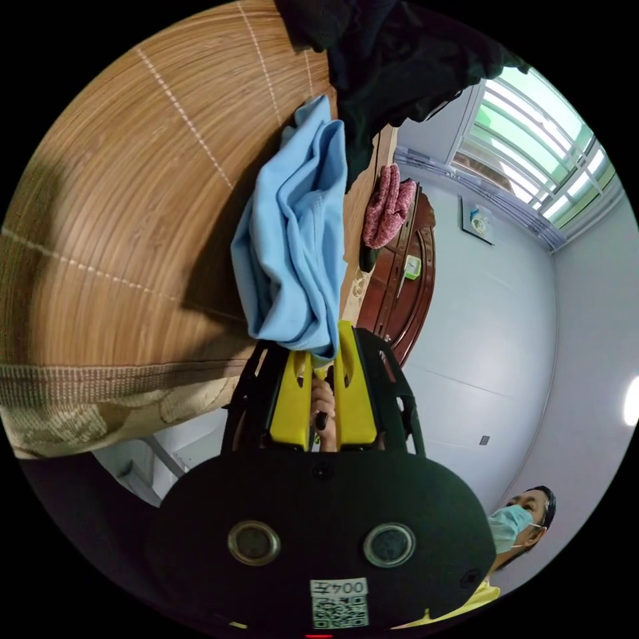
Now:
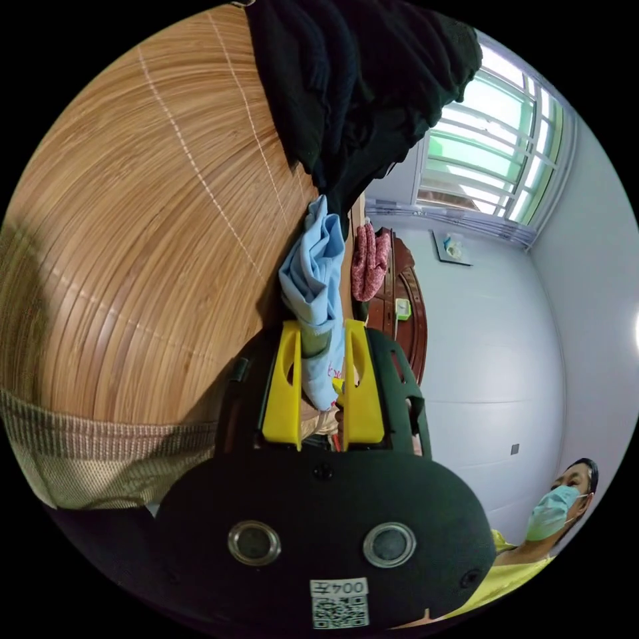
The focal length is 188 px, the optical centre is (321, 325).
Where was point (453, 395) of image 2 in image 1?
[442, 369]
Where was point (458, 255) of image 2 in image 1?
[482, 230]
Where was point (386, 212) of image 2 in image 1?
[416, 164]
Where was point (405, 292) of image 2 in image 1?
[419, 251]
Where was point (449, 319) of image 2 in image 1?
[457, 292]
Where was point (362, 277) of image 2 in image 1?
[377, 220]
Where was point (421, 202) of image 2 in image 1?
[456, 165]
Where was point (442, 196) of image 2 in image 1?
[479, 167]
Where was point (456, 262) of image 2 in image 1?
[479, 237]
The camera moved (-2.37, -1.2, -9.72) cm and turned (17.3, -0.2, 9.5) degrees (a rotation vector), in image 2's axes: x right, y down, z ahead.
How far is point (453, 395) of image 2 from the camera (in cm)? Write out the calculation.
Match in image 1: (442, 369)
Lens distortion: too large to triangulate
Depth ≈ 157.0 cm
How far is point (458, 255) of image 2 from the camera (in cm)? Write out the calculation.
Match in image 1: (482, 230)
Lens distortion: too large to triangulate
Depth ≈ 222.2 cm
